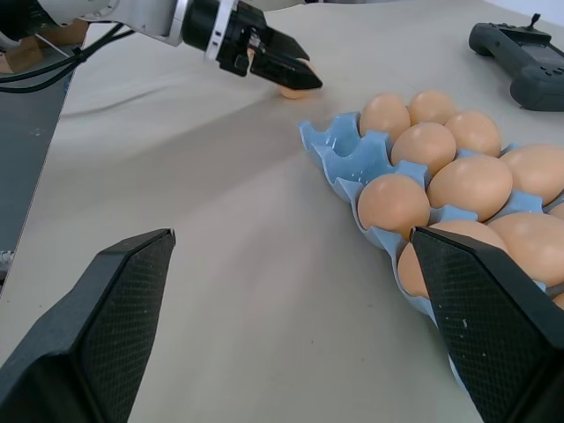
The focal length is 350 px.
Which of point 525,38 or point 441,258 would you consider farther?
point 525,38

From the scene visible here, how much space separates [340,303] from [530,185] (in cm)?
14.1

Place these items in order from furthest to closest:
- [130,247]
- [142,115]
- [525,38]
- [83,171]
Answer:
[525,38]
[142,115]
[83,171]
[130,247]

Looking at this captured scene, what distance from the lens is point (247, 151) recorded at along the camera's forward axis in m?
0.307

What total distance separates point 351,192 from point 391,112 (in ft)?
0.337

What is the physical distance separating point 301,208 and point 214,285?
86 millimetres

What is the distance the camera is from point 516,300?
0.205ft

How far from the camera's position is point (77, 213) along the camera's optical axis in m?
0.253

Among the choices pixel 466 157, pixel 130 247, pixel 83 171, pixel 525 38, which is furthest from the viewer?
pixel 525 38

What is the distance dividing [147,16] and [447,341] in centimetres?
33.7

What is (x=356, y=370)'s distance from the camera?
16.7cm

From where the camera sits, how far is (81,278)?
0.068m

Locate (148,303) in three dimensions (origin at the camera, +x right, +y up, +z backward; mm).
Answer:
(-30, -22, -83)

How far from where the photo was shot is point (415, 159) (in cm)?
23.8

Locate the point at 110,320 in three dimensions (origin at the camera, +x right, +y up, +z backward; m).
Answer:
(-0.031, -0.020, -0.064)

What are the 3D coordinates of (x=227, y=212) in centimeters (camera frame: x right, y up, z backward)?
(-3.4, -0.1, -24.9)

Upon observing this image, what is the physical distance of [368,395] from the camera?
6.23 inches

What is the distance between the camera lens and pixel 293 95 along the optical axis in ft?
1.215

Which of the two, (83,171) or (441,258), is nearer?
(441,258)

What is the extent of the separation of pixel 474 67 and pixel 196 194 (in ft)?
1.347

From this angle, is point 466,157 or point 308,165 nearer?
point 466,157

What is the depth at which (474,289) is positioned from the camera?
7.3 centimetres
